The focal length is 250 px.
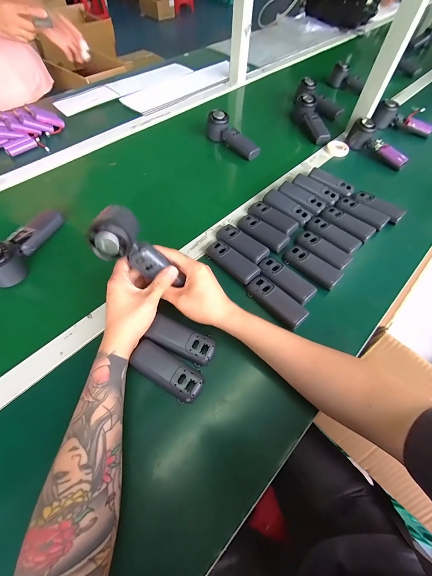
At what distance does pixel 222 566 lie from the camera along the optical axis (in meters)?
0.384

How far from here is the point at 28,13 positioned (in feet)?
1.900

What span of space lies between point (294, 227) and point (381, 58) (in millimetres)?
464

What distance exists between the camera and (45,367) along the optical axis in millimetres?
362

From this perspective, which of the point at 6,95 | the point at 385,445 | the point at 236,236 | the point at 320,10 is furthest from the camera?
the point at 320,10

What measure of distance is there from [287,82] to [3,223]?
1.557 metres

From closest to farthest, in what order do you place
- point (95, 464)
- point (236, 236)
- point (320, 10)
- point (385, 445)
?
point (95, 464) < point (385, 445) < point (236, 236) < point (320, 10)

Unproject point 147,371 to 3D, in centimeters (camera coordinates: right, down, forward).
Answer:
(-9.4, 11.5, 34.1)

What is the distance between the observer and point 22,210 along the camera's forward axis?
89.3 cm

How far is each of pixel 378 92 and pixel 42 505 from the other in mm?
945

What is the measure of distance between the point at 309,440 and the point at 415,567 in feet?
0.619

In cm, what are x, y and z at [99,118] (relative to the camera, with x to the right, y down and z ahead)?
(-32.9, -47.7, 70.1)

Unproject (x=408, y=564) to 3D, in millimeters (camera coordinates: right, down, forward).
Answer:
(256, 368, 331)

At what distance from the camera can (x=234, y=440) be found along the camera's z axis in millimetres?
652

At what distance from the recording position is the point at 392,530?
370mm

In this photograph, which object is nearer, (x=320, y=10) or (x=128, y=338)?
(x=128, y=338)

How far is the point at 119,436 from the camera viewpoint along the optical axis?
290mm

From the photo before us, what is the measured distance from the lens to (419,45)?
1.053 meters

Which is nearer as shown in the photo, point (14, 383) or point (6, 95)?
point (14, 383)

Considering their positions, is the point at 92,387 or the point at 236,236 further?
the point at 236,236

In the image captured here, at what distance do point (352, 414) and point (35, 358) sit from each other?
0.430 metres

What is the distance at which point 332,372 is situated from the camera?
0.303 m

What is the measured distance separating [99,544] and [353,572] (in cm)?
34.3
